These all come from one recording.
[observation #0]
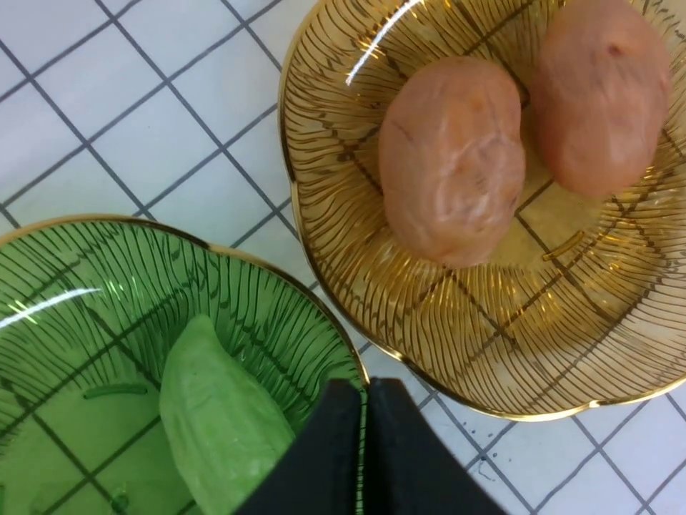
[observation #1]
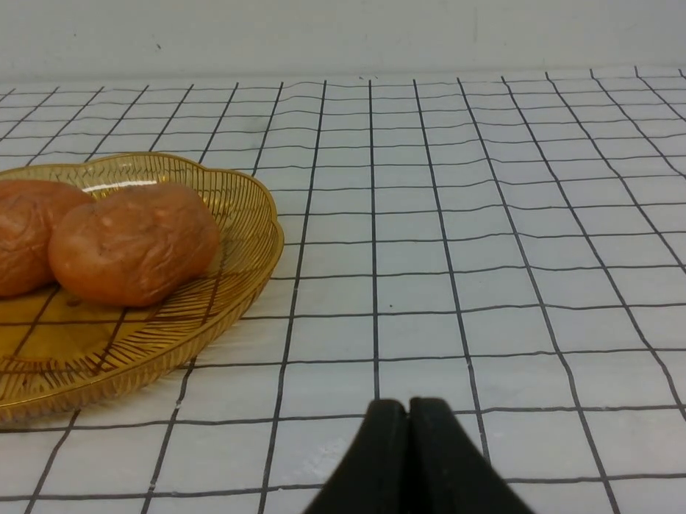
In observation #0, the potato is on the right.
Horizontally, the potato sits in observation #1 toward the left.
